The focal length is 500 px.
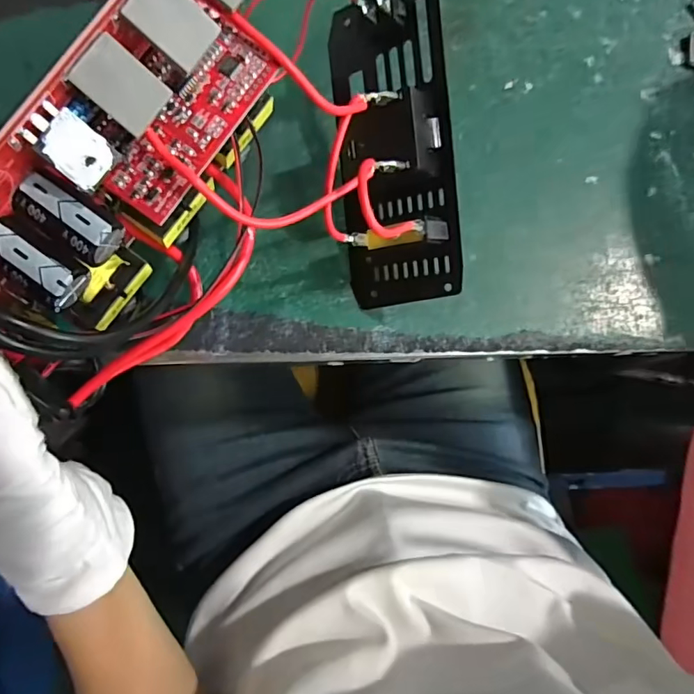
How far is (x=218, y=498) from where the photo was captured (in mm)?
390

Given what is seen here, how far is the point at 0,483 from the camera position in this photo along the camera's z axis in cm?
12.8

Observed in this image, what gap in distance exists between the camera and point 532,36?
0.939ft

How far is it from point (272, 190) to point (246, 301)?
0.060 m

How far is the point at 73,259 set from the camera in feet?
0.456

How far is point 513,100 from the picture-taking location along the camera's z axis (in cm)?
28.1

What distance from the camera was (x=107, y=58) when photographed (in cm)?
12.8

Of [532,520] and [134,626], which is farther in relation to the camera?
[532,520]

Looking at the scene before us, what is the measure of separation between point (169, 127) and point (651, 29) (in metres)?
0.276

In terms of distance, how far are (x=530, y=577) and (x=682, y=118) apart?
0.263 metres

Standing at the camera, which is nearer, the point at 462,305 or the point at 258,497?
the point at 462,305

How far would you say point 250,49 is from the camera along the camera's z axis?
16.2 cm

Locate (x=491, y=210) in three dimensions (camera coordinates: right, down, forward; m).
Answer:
(0.071, -0.071, 0.273)

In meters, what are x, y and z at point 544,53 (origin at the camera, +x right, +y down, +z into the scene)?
(0.102, -0.157, 0.286)

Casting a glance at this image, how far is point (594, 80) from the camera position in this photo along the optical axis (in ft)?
0.945

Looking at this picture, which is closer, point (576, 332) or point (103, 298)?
point (103, 298)

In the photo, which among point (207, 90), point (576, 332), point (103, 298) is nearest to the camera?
point (207, 90)

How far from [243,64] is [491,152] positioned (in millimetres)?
158

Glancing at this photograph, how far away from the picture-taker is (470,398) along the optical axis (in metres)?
0.447

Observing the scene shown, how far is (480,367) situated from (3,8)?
0.416 m

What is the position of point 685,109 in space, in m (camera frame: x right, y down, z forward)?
(0.172, -0.124, 0.292)

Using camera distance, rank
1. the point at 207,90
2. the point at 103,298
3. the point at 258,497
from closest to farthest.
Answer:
the point at 207,90 < the point at 103,298 < the point at 258,497
